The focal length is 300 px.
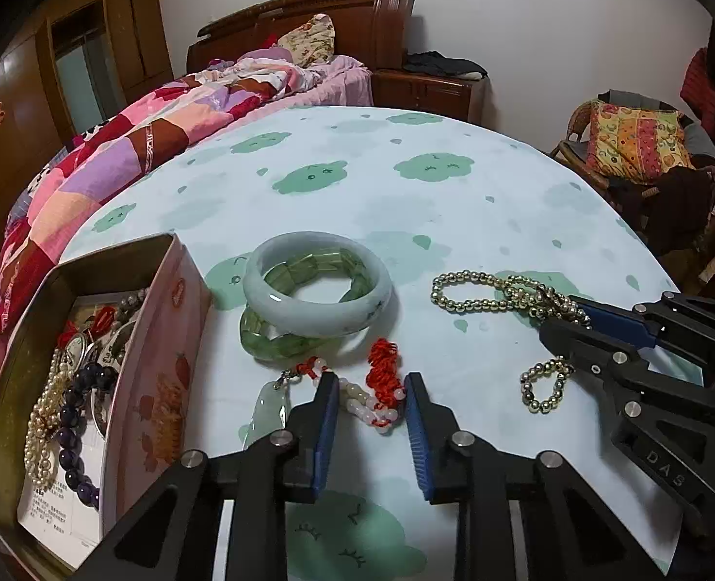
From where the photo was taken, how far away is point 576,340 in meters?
0.11

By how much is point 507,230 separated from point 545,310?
71mm

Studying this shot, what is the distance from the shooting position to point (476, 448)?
0.232ft

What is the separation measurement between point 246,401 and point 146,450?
0.05 metres

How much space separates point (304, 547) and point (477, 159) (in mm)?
301

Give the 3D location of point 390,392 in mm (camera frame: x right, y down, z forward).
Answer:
(13, 42, 117)

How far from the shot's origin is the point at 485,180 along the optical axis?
0.22 m

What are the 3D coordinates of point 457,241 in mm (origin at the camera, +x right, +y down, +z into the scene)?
(63, -31, 180)

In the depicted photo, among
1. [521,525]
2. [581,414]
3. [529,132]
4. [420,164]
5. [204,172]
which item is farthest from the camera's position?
[529,132]

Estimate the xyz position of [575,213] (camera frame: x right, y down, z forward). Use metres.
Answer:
(0.172, -0.064, 0.186)

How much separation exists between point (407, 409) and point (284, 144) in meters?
0.29

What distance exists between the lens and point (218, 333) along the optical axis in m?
0.15

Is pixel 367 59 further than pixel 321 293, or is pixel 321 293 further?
pixel 367 59

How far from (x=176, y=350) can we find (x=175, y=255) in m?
0.05

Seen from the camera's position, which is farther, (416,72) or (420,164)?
(416,72)

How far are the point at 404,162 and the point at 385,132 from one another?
7.0 cm

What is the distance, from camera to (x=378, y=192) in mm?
219

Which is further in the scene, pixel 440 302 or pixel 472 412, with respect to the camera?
pixel 440 302

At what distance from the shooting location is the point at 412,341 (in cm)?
13.8

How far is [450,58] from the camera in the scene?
1.27 meters

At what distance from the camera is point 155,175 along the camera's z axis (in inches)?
11.49

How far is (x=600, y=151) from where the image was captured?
653 mm

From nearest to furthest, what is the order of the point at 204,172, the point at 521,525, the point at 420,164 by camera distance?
the point at 521,525
the point at 420,164
the point at 204,172
